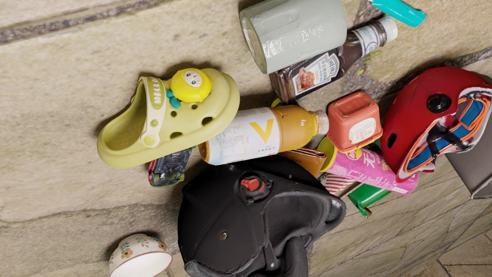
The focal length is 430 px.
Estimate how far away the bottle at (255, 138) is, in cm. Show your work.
Edge pixels: (198, 146), (328, 120)
Actual size: about 18.7 cm
Size in the image = sqrt((328 - 198)^2 + (146 - 120)^2) = 133 px
Distance = focal length * actual size / size in the image = 430 * 18.7 / 133 = 60.5 cm
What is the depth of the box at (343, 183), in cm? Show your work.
Edge pixels: (324, 186), (381, 150)
Actual size: about 15.0 cm
Size in the image = sqrt((381 - 324)^2 + (186 - 150)^2) = 67 px
Distance = focal length * actual size / size in the image = 430 * 15.0 / 67 = 96.3 cm
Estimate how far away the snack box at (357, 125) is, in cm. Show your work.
Edge pixels: (355, 92), (355, 149)
Actual size: about 10.2 cm
Size in the image = 149 - 92 = 57 px
Distance = focal length * actual size / size in the image = 430 * 10.2 / 57 = 76.9 cm
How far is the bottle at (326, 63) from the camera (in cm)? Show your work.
Edge pixels: (275, 93), (397, 27)
Actual size: about 20.0 cm
Size in the image = sqrt((397 - 275)^2 + (93 - 27)^2) = 139 px
Distance = focal length * actual size / size in the image = 430 * 20.0 / 139 = 61.9 cm
